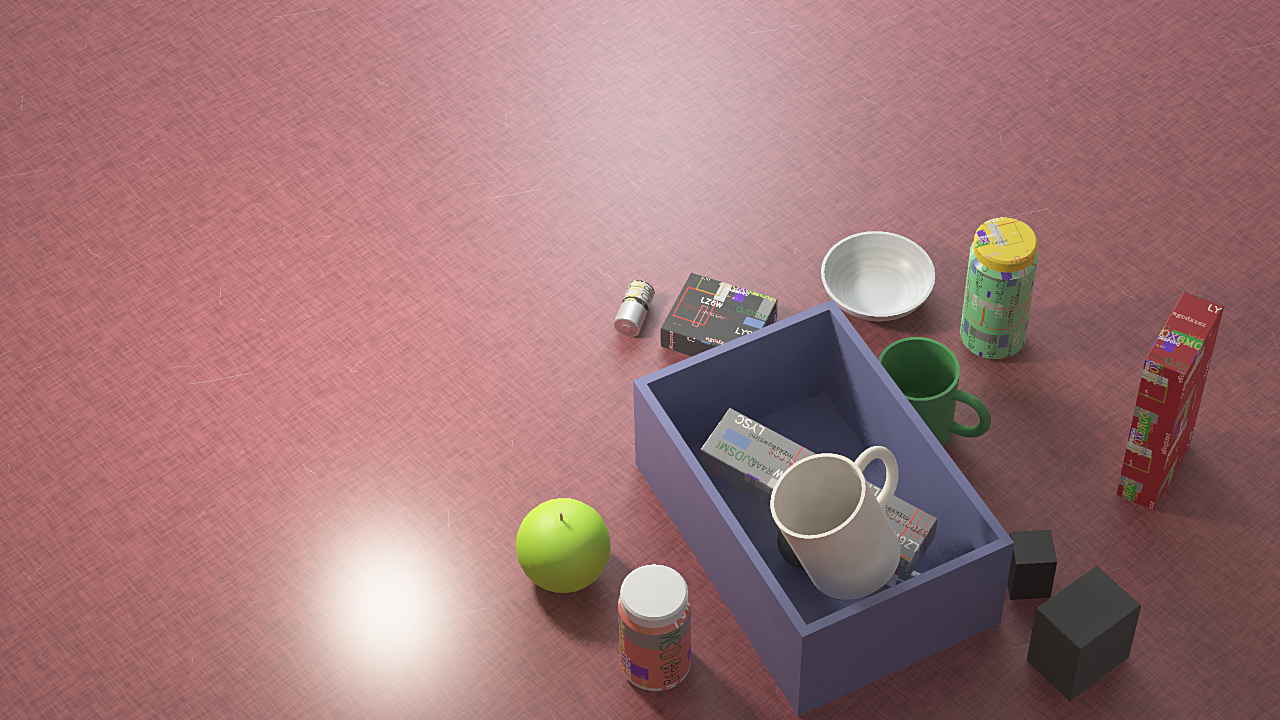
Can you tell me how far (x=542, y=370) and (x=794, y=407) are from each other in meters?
0.239

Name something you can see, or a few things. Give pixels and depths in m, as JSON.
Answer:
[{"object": "block", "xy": [1032, 565], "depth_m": 2.168}]

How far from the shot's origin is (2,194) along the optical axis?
2.536m

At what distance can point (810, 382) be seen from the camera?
91.81 inches

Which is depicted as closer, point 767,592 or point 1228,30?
point 767,592

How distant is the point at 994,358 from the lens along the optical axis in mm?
2370

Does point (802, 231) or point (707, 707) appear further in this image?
point (802, 231)

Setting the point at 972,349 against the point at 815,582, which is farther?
the point at 972,349

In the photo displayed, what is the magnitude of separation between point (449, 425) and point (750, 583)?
14.52 inches

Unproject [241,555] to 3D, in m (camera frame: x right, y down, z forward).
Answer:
(-0.352, 0.173, 2.251)

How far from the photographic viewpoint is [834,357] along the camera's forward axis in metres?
2.296

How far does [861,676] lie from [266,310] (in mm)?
692

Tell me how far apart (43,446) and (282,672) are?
345 millimetres

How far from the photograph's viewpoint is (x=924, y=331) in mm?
2402

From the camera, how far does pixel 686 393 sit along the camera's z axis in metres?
2.251

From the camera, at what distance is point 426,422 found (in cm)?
234.2

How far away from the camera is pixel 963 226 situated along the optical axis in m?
2.486

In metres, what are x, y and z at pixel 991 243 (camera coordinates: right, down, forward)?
(0.316, -0.105, 2.286)
